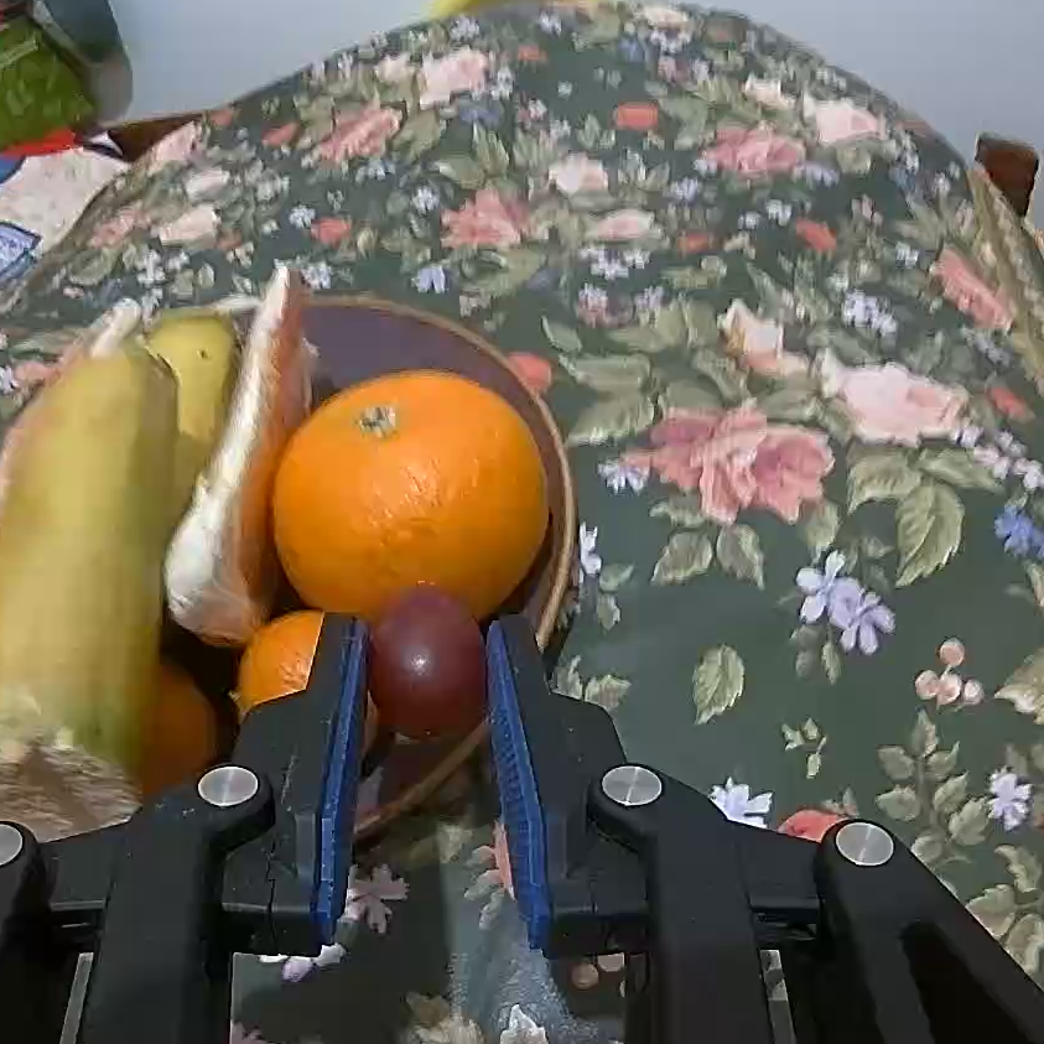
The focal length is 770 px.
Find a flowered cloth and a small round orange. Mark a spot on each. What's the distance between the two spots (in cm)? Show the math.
Flowered cloth: pixel (883, 536), depth ≈ 17.5 cm
Small round orange: pixel (409, 481), depth ≈ 15.1 cm
Difference across the image ≈ 12.6 cm
Depth difference = 17.5 - 15.1 = 2.4 cm
Distance = √(difference across the image² + depth difference²) = √(12.6² + 2.4²) = 12.8 cm
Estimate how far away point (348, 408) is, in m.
0.170
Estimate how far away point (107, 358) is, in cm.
17.0
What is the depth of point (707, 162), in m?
0.393
